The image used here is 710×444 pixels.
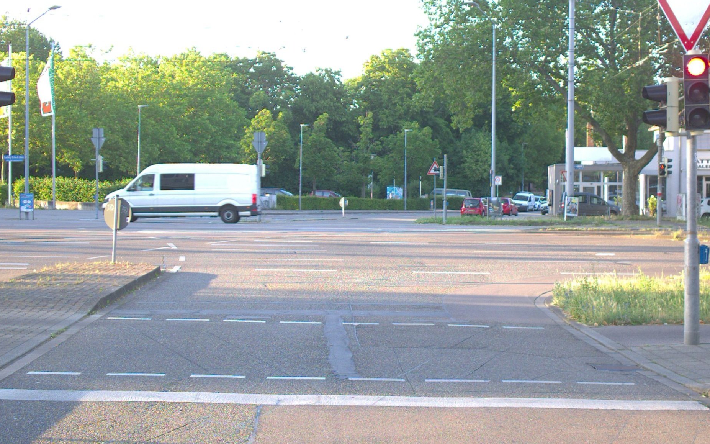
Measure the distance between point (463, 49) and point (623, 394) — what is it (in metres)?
55.6

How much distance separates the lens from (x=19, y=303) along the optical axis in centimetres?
1669

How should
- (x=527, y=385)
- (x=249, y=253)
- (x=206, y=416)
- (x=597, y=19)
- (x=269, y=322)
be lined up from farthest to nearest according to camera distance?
(x=597, y=19)
(x=249, y=253)
(x=269, y=322)
(x=527, y=385)
(x=206, y=416)

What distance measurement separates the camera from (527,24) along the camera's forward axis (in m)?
64.8

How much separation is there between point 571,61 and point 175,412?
64074 millimetres

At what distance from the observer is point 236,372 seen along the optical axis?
11769 millimetres

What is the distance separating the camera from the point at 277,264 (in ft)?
86.5

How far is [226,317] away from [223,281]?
19.9 ft

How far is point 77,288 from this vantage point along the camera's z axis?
1843 cm

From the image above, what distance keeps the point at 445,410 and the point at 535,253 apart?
21.3 metres

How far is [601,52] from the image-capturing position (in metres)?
68.6

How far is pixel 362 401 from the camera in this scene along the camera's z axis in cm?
1017

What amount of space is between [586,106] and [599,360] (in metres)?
47.9

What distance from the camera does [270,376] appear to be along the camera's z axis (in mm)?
11563

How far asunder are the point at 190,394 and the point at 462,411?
7.24 feet

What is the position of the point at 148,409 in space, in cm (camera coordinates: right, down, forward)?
(-152, 137, 965)

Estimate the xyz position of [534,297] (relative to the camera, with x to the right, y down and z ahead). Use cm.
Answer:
(282, 117, 2060)

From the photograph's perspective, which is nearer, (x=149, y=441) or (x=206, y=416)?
(x=149, y=441)

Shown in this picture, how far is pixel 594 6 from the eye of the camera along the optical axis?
208 feet

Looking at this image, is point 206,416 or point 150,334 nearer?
point 206,416

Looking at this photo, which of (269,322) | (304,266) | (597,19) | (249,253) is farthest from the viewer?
(597,19)

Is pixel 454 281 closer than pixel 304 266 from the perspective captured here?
Yes

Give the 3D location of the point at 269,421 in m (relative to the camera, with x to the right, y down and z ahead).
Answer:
(-0.61, 1.41, 9.32)
